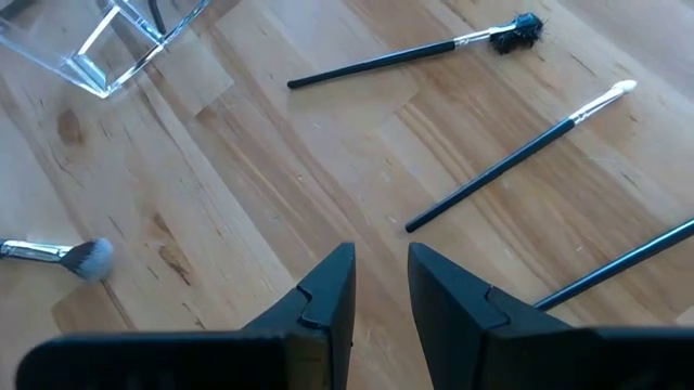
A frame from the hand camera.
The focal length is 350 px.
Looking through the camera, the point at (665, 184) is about 0.175 m away.
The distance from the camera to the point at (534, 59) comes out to 0.200 m.
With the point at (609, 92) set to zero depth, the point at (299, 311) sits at -0.126 m.
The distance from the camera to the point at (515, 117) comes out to 0.195 m.
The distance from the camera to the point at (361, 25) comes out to 0.223 m.
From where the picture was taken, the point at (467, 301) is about 0.067 m away.
